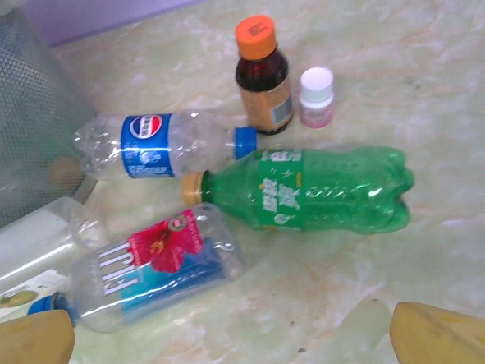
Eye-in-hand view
Suppose the lens faces south horizontally: is the Fiji bottle at pixel x=157, y=267 more to the east or west of the image centre?
East.
From the viewpoint of someone standing in front of the camera but facing toward the lens, on which side, right or left, does the Fiji bottle at pixel x=157, y=267 sit relative to the brown orange-capped vial at pixel x=262, y=78?
Right.
Scanning this photo from top to bottom, which do you reach first, the tiny white-capped vial at pixel x=317, y=97 or the Fiji bottle at pixel x=157, y=267?
The tiny white-capped vial.
Is it wrong to say that the tiny white-capped vial at pixel x=317, y=97 sits right of the Pepsi bottle at pixel x=157, y=146 from the camera's point of view?
No.
To put the green bottle at pixel x=313, y=189 on the opposite side of the Pepsi bottle at pixel x=157, y=146 in the camera's view, should it be moved right or left?
Left.
